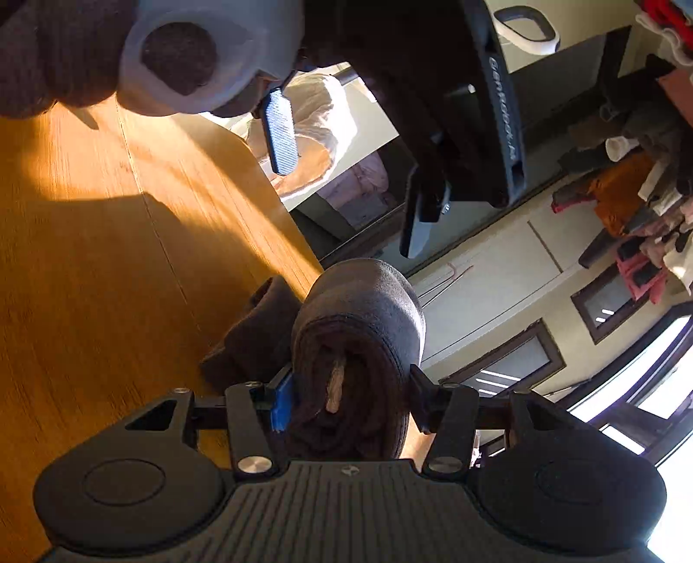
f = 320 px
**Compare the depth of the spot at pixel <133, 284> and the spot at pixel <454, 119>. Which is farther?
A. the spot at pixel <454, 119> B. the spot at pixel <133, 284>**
B

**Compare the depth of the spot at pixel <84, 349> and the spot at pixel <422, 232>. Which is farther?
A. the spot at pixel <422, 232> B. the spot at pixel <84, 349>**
A

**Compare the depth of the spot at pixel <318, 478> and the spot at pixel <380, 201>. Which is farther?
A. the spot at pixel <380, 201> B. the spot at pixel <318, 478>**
A

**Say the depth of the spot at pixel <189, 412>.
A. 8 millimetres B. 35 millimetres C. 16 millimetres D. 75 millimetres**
D

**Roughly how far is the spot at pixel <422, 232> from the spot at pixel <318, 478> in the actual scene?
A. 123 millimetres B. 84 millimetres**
A

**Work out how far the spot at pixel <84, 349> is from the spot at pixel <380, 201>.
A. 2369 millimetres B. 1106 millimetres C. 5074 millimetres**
A

